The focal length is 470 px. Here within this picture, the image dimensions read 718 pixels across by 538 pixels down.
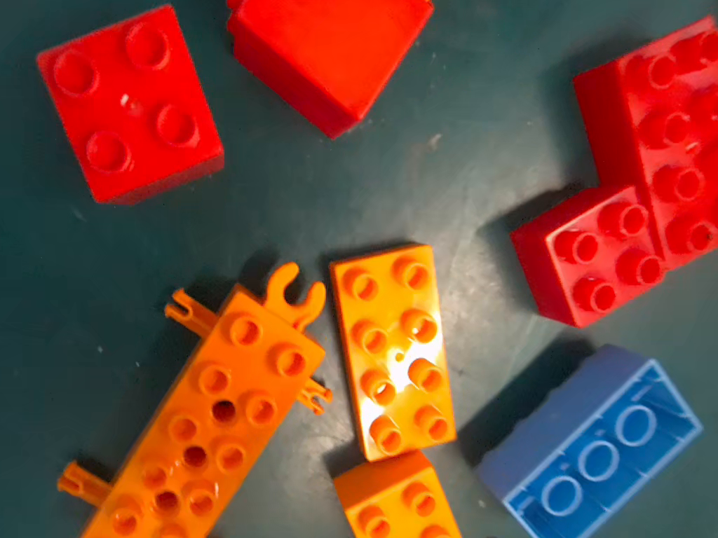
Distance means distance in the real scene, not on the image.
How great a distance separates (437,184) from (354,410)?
7.6 cm

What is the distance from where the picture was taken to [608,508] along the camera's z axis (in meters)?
0.173

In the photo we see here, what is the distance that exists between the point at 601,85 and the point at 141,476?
0.177 m

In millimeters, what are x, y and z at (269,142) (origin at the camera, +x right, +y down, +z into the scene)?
(-29, -37, 145)

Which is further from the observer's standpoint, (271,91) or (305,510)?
(305,510)

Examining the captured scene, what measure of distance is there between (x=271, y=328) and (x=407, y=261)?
47 mm

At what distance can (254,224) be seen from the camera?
0.148m

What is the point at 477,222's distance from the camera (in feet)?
0.556

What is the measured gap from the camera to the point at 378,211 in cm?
15.9

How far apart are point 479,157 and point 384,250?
0.044m

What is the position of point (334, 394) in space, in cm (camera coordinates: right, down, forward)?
(-0.9, 4.1, 16.4)

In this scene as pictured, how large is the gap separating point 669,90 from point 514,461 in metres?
0.119

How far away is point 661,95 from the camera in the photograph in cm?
15.7

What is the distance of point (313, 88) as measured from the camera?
4.83 inches

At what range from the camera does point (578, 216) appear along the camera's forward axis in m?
0.157

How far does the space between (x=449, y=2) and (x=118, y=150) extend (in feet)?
0.365

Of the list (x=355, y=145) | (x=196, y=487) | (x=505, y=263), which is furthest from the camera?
(x=505, y=263)

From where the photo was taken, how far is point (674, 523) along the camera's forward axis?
212 mm

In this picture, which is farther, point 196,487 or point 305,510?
point 305,510

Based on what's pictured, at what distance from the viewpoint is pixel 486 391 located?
0.181 meters

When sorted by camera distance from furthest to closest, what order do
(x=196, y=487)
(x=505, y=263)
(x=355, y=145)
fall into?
(x=505, y=263) → (x=355, y=145) → (x=196, y=487)

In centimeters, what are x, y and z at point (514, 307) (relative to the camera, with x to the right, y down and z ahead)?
(5.3, 1.3, 17.9)
